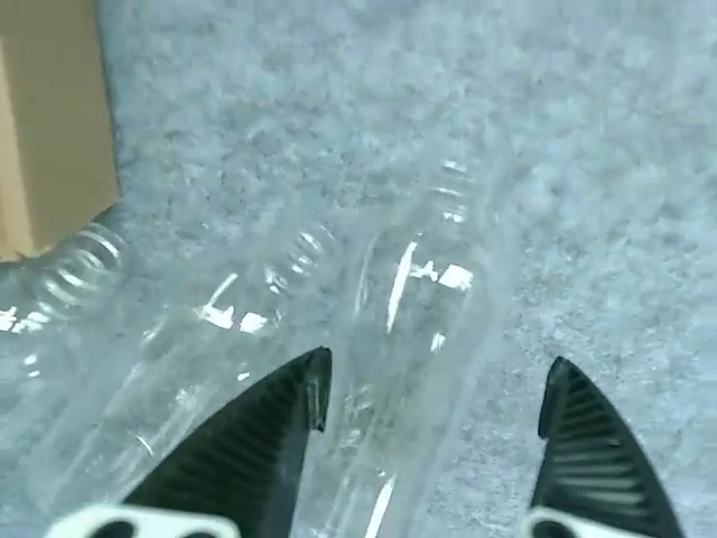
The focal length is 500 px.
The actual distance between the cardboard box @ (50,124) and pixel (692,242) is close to 16.5cm.
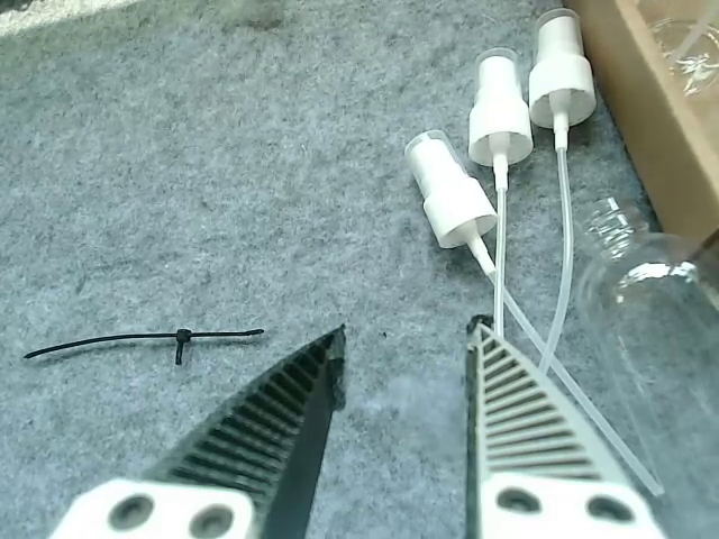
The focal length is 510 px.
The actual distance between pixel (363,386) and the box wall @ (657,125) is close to 13.0cm.
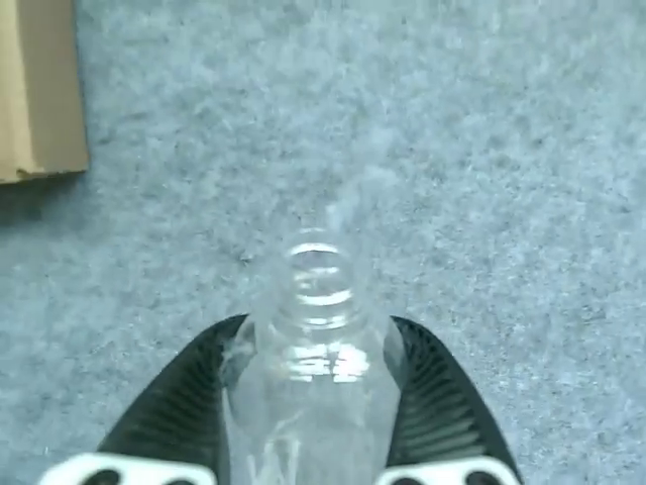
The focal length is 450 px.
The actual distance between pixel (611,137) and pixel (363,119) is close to 10.2cm.
